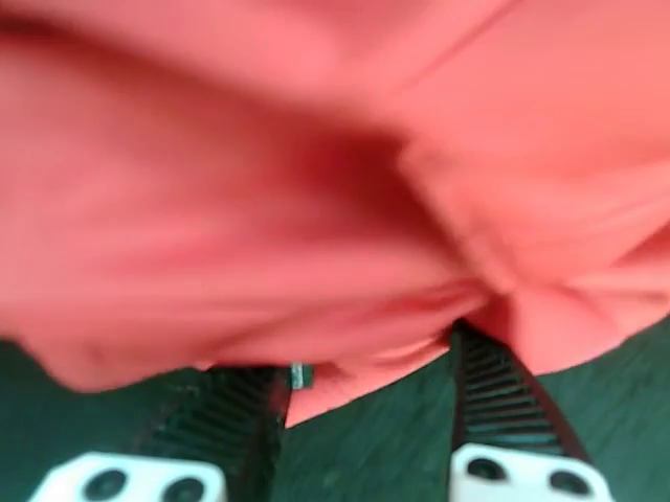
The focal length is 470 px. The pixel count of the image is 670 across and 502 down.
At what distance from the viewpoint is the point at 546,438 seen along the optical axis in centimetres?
8.6

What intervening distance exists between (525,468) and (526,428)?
0.013 m

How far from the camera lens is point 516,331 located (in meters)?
0.120

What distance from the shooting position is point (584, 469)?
0.255 ft

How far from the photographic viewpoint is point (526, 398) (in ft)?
0.312

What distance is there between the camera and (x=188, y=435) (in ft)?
0.279

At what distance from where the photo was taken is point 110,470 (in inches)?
2.92

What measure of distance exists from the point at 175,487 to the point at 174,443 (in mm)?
10

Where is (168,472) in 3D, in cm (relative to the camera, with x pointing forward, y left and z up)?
(7.4, 2.8, -3.5)

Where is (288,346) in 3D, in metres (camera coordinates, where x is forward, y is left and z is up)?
(0.114, 0.014, -0.023)

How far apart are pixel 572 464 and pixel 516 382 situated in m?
0.023

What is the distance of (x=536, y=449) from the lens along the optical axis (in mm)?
84

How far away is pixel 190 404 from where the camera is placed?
0.302 feet

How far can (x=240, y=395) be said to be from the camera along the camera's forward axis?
9.7 centimetres

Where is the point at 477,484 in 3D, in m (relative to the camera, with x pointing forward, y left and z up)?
(0.074, -0.020, -0.036)
